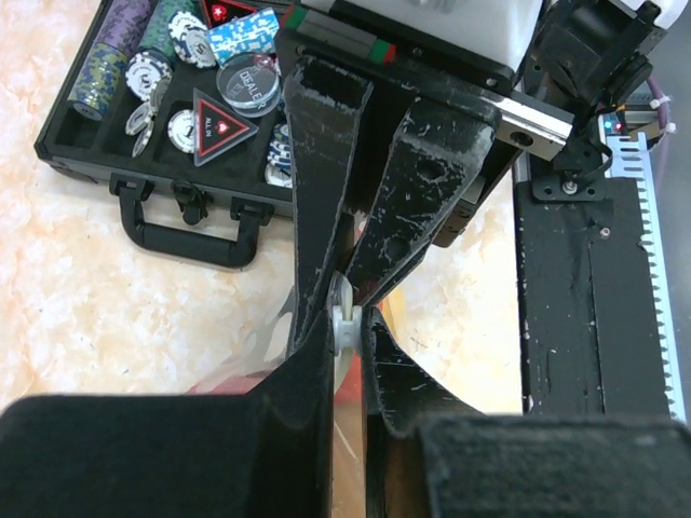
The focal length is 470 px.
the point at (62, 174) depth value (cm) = 47.6
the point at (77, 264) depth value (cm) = 46.8
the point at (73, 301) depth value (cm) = 45.7
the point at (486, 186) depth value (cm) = 16.4
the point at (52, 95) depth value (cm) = 52.9
